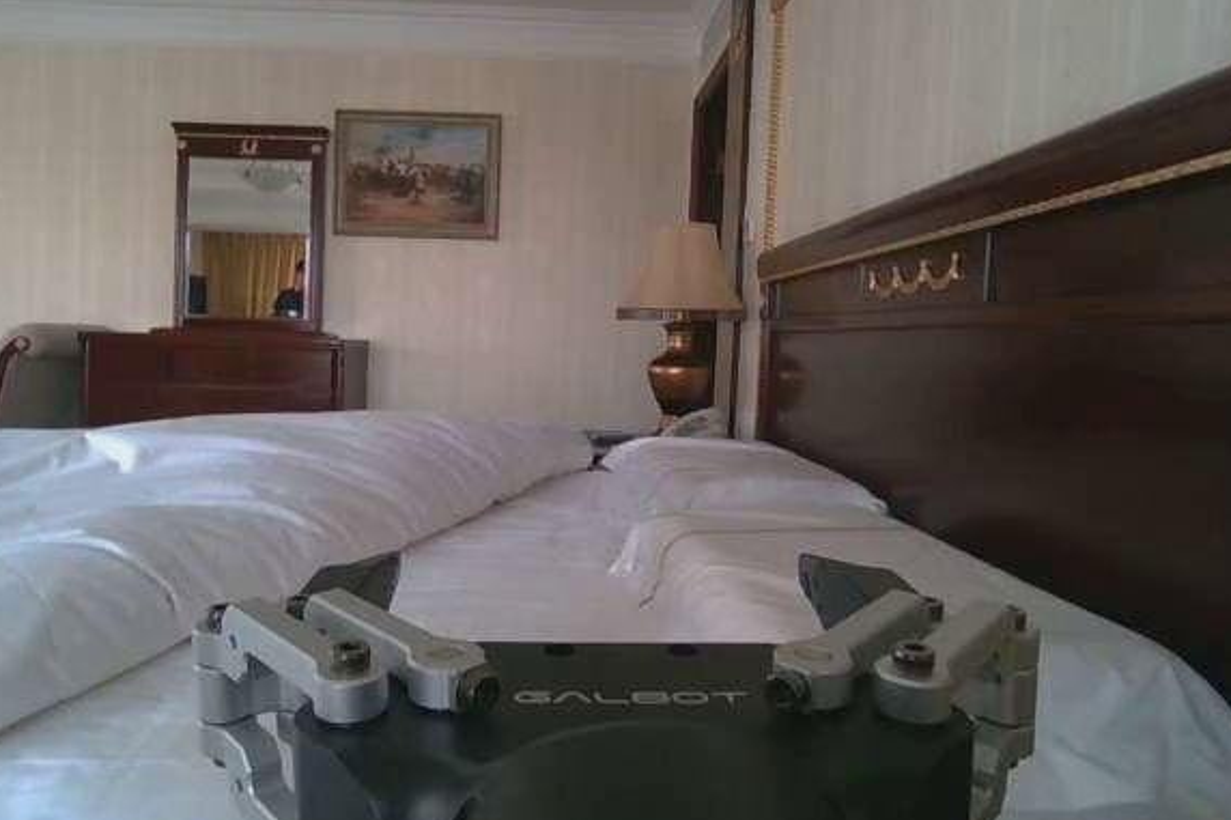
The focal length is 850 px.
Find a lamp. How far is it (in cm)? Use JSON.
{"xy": [683, 289], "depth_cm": 268.9}
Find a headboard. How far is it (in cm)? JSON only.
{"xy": [1016, 347], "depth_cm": 109.9}
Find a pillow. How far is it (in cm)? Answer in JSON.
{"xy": [663, 476], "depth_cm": 170.8}
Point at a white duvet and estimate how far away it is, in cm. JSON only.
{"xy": [50, 558], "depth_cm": 78.8}
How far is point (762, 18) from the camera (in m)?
2.78
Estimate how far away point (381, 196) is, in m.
4.07
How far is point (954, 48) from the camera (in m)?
1.39
